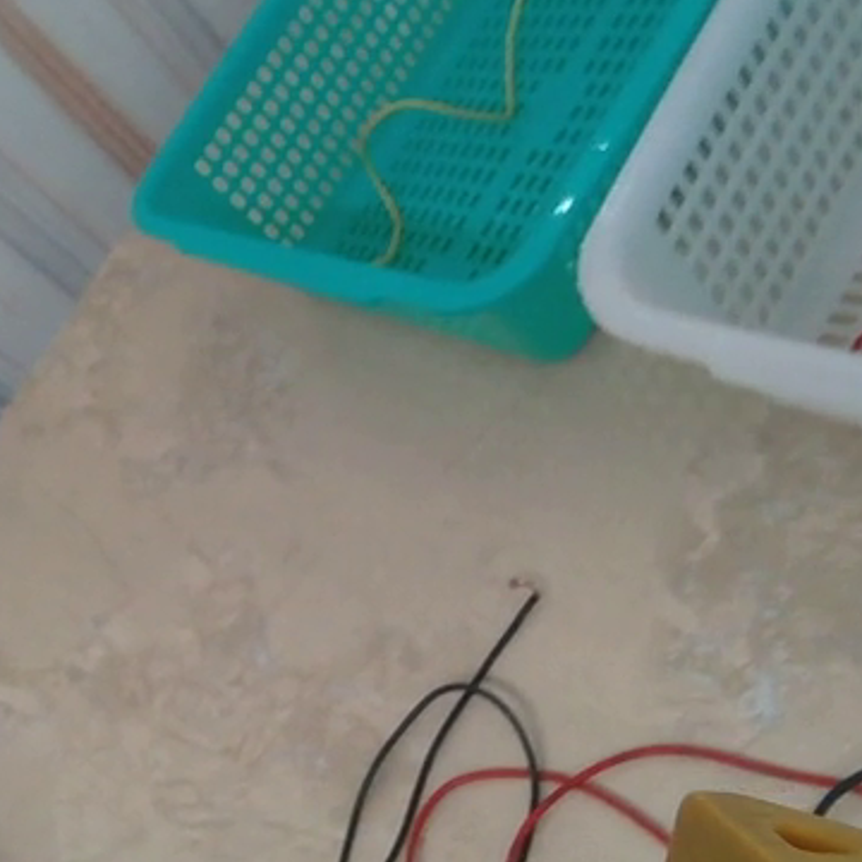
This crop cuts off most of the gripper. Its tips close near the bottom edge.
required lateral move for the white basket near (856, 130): right
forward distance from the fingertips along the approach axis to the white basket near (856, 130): 328 mm
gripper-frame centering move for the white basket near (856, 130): right: 217 mm; up: 36 mm
